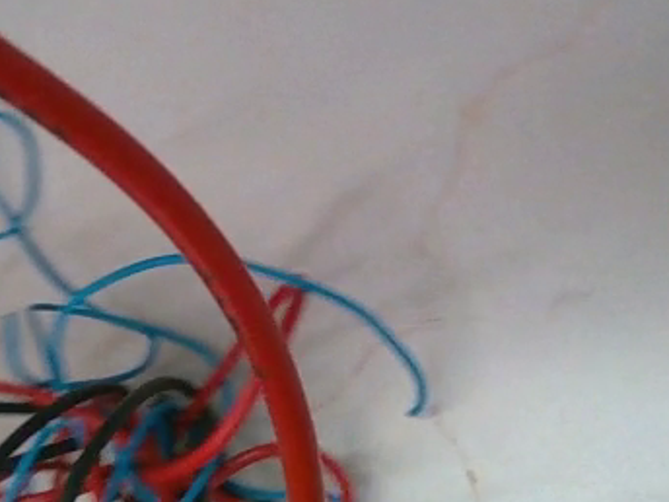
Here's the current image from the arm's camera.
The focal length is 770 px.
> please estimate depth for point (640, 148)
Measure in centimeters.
about 13.5 centimeters
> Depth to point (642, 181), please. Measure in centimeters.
about 13.5 centimeters
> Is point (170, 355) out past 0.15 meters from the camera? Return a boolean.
true
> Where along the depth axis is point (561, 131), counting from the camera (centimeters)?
about 14.1 centimeters
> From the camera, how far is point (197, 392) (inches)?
about 7.4 inches
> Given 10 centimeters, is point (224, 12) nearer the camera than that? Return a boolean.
false
